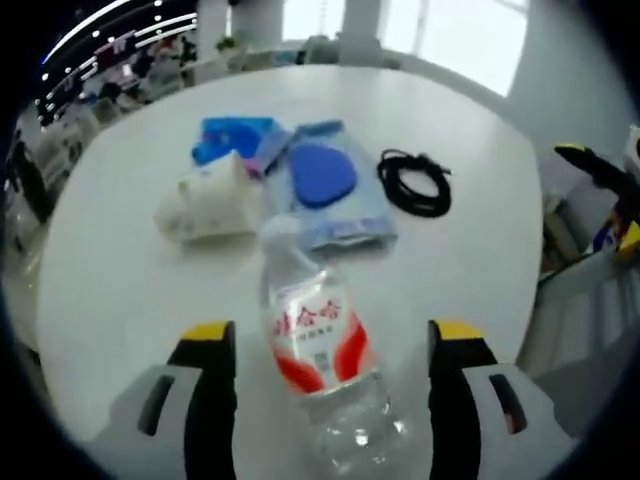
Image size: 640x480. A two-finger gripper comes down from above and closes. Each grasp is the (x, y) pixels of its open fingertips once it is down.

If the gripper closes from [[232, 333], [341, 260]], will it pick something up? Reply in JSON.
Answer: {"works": true}

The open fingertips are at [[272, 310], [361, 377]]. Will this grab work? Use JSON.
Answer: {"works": false, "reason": "finger_hits_object"}

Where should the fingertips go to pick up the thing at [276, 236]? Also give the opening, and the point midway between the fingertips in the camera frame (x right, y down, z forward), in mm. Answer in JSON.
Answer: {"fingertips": [[248, 311], [346, 282]], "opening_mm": 66, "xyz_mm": [-19, 40, 129]}

